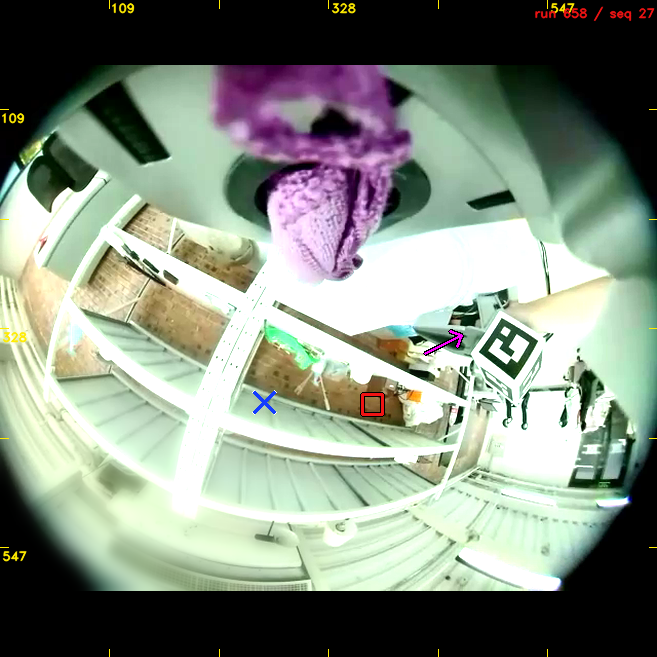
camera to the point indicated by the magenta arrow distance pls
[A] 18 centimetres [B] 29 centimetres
[A] 18 centimetres
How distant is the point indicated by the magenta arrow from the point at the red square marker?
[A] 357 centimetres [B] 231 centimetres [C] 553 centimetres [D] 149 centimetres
[D] 149 centimetres
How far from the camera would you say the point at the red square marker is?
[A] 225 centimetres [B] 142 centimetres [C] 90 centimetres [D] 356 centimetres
[B] 142 centimetres
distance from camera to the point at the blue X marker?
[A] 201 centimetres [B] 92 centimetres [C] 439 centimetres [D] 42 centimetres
[B] 92 centimetres
